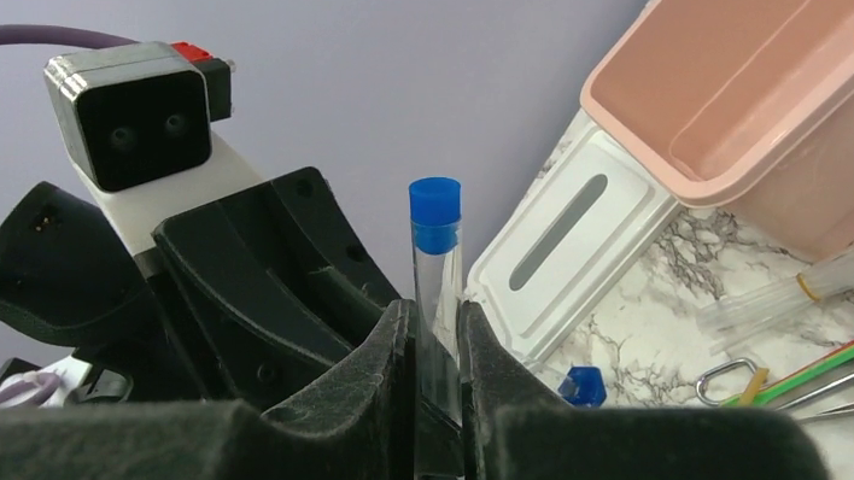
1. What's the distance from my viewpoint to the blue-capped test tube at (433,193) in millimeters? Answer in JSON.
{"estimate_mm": 126}
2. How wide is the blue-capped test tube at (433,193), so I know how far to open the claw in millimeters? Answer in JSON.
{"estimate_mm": 11}
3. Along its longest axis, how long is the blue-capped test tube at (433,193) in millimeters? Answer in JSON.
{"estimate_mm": 65}
